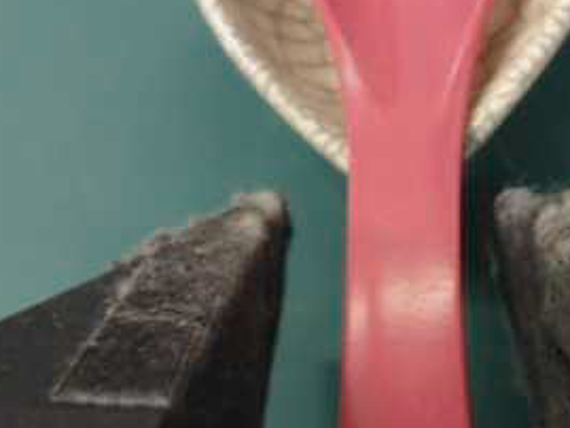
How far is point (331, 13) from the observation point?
18.1 cm

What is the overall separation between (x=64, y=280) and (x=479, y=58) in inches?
2.53

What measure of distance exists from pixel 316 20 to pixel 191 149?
0.085ft

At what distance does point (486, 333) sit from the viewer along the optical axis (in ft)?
0.598

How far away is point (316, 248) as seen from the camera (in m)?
0.187

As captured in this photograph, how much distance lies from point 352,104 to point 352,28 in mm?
12

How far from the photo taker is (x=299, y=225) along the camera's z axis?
0.620 ft

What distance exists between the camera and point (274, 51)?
180mm

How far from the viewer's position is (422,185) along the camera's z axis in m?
0.168

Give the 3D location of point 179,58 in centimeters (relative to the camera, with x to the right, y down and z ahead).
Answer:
(-1.6, -2.3, 20.4)

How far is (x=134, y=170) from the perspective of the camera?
196 millimetres

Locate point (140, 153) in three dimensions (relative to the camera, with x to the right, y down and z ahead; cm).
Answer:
(-2.1, -0.9, 19.7)

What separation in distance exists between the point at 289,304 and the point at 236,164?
23 mm

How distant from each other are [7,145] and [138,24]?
0.027 metres

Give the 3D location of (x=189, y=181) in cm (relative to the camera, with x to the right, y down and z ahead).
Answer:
(-1.3, -0.5, 19.4)

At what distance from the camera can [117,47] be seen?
0.676ft

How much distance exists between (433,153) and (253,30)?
0.030 metres

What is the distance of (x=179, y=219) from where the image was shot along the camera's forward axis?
0.191 m
